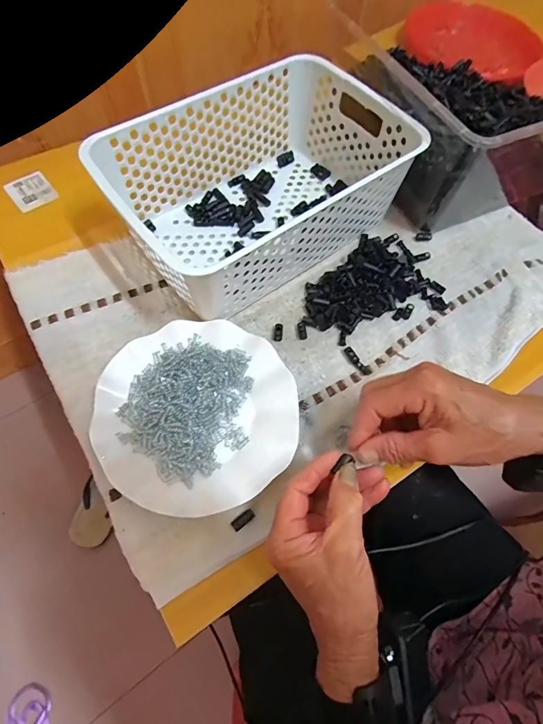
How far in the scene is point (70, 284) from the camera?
435mm

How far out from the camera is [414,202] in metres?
0.513

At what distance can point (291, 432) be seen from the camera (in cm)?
35.6

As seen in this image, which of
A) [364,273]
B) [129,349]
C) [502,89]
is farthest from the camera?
[502,89]

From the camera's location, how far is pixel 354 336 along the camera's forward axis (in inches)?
16.84

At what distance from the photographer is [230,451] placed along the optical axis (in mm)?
363

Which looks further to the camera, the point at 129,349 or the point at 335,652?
the point at 129,349

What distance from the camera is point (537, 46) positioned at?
0.675 m

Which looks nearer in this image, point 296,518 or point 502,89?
point 296,518

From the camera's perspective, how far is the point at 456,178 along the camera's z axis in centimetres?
41.9

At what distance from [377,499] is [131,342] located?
0.892 feet

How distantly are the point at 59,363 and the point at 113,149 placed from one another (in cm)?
22.3

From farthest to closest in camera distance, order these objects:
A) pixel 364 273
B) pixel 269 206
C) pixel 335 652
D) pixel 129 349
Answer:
pixel 269 206 > pixel 364 273 > pixel 129 349 > pixel 335 652

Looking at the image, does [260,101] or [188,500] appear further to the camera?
[260,101]

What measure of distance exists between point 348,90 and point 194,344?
1.116 ft

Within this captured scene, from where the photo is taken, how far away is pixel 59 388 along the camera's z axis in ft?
1.266

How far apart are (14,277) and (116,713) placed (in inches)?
28.77

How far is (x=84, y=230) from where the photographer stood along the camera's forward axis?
1.538 feet

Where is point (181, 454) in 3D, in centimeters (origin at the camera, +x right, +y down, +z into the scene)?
(-8.1, 8.3, 35.0)

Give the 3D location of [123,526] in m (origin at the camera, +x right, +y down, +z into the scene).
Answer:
(-0.127, 0.141, 0.334)

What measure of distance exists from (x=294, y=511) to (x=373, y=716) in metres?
0.129

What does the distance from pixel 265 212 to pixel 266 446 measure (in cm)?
29.7

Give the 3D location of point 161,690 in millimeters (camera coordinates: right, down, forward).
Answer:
(-193, 573, 680)
